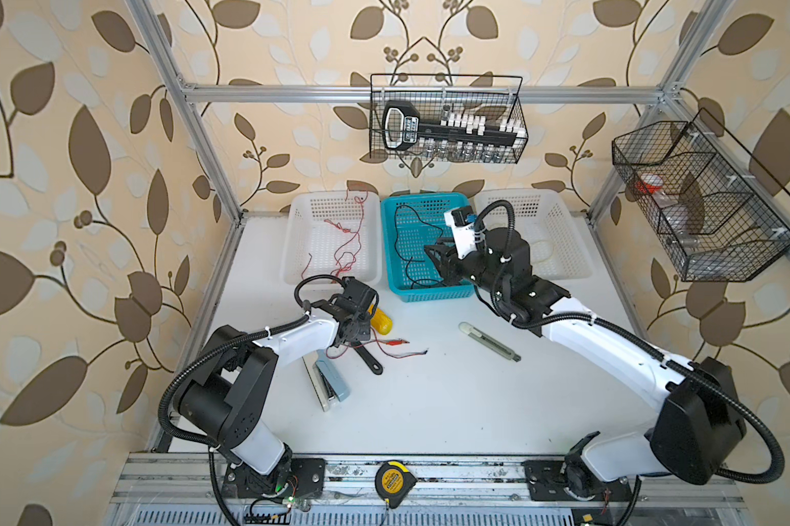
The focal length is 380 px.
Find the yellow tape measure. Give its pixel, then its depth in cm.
(393, 481), 72.0 cm
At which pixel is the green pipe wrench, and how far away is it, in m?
(377, 368), 0.898 m
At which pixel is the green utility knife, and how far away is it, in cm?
(464, 327), 96.4 cm
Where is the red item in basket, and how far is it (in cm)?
(651, 189), 82.2 cm
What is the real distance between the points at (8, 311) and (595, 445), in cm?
93.6
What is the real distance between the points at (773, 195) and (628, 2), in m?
0.479
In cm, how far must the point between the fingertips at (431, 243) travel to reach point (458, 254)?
10.5
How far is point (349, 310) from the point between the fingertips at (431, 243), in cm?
21.7
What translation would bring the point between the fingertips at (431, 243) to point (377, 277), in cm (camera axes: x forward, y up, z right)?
16.8, -8.2, -11.9
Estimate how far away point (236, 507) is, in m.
0.727
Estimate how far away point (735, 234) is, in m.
0.717
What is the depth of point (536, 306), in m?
0.573
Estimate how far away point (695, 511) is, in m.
0.763
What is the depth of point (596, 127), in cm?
101.7
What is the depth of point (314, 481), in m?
0.746
